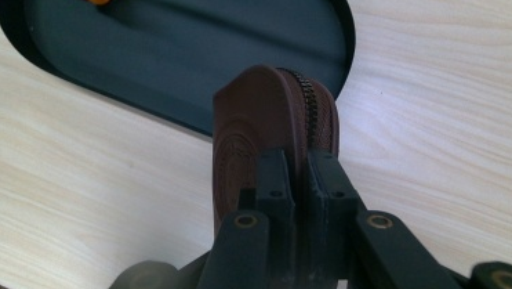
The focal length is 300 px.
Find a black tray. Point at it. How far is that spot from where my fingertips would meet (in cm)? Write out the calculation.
Where the fingertips would meet: pixel (291, 172), depth ≈ 11.2 cm
Black tray: pixel (155, 47), depth ≈ 25.9 cm
Ahead = object depth - fingertip depth = 25.9 - 11.2 = 14.7 cm
Right of the fingertips ≈ -10.6 cm
Down from the fingertips ≈ -9.9 cm
Total distance = √(ahead² + right² + down²) = √(14.7² + (-10.6)² + (-9.9)²) = 20.7 cm
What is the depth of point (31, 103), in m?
0.270
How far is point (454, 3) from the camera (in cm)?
24.1
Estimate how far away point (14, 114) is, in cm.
27.2
